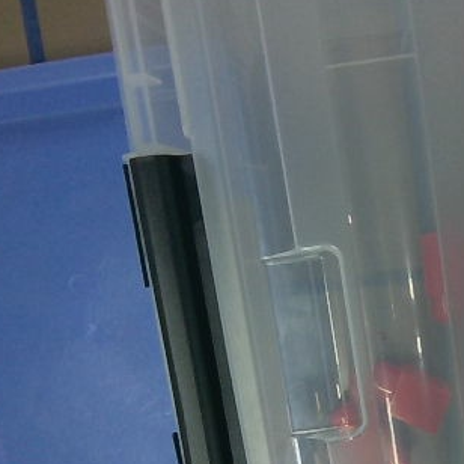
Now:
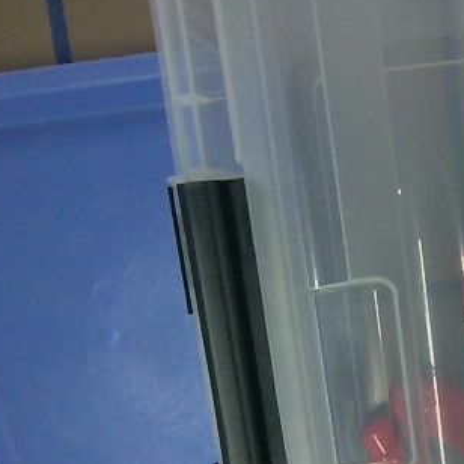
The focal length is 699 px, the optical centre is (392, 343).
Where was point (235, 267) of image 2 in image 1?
[187, 238]
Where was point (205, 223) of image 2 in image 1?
[157, 196]
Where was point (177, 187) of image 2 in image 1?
[130, 163]
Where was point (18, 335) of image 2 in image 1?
out of view
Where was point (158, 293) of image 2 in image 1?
[131, 284]
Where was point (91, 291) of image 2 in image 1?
[66, 284]
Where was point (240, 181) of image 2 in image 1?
[189, 157]
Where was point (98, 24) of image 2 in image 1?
[70, 27]
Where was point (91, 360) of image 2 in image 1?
[67, 352]
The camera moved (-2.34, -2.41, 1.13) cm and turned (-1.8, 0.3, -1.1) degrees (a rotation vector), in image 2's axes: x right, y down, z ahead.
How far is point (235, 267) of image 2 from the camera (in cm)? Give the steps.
Same point in image 1: (187, 238)
Lens distortion: small
Corrected for the turn = (187, 238) rotated by (1.8, -0.3, 1.1) degrees = (184, 211)
Disparity in y = 211 - 267 = -56 px
Pixels from centre = 211 - 343 = -132 px
Depth = (focal length * move down - pixels from centre * move ahead) / disparity = (699 * (-2.41) - (-132) * 1.13) / (-56) = (-1684.59 - (-149.16)) / (-56) = -1535.43 / (-56) = 27.4 cm
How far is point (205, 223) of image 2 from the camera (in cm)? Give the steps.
Same point in image 1: (157, 196)
Lens distortion: small
Corrected for the turn = (157, 196) rotated by (1.8, -0.3, 1.1) degrees = (154, 168)
Disparity in y = 168 - 223 = -55 px
Pixels from centre = 168 - 343 = -175 px
Depth = (focal length * move down - pixels from centre * move ahead) / disparity = (699 * (-2.41) - (-175) * 1.13) / (-55) = (-1684.59 - (-197.75)) / (-55) = -1486.84 / (-55) = 27.0 cm
